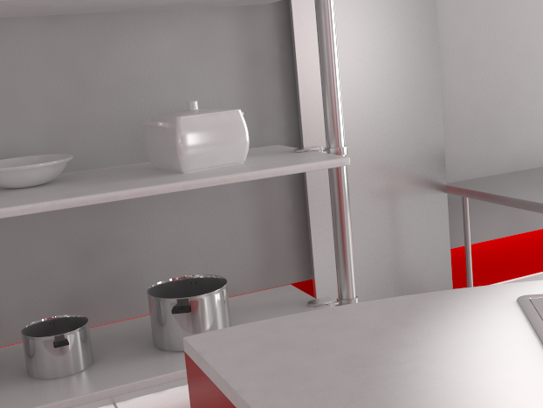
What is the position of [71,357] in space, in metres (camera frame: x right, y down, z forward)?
(-0.54, 0.42, 2.17)

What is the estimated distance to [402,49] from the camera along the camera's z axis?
2836 mm

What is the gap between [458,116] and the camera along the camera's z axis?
3.06m

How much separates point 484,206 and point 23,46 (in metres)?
1.87

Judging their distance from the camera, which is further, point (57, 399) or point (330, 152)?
point (330, 152)

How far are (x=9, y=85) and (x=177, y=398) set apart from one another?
1.30m

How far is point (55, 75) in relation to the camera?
8.05 feet

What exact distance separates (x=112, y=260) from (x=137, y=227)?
0.14m

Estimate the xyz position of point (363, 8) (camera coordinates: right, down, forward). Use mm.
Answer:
(332, -705, 2753)

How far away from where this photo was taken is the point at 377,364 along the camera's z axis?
2.82 feet

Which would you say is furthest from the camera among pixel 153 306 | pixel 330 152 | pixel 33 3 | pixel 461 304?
pixel 330 152

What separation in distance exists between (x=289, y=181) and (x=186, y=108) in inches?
18.2

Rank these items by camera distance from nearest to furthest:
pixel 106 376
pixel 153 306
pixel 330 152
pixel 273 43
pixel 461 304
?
pixel 461 304
pixel 106 376
pixel 153 306
pixel 330 152
pixel 273 43

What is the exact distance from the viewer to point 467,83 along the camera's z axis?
10.0 feet

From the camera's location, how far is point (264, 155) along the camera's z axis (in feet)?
8.00

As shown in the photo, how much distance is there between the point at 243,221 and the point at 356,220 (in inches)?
16.8

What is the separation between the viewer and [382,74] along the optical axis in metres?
2.82

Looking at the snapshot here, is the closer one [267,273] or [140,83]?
[140,83]

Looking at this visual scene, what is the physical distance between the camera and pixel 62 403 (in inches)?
79.4

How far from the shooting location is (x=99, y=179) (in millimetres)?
2239

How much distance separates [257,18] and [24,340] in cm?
129

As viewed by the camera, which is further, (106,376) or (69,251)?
(69,251)

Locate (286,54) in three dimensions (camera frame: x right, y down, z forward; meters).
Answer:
(0.05, -0.53, 2.74)
